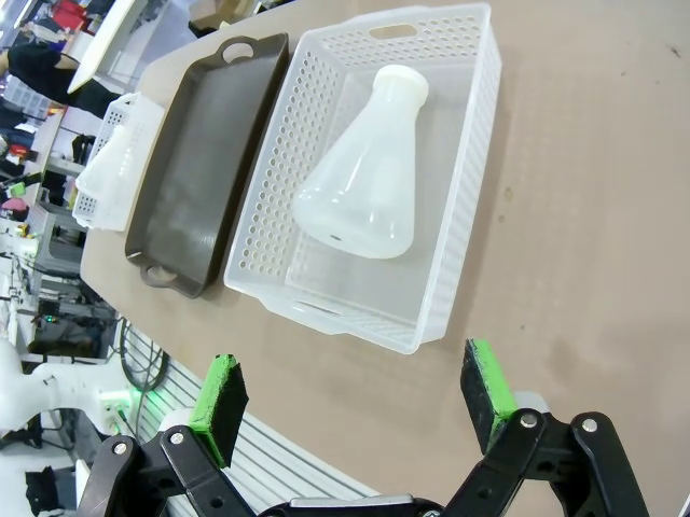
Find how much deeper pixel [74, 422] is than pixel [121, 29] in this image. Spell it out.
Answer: One hundred forty-four centimetres
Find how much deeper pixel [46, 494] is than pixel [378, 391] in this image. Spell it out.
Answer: One hundred forty-six centimetres
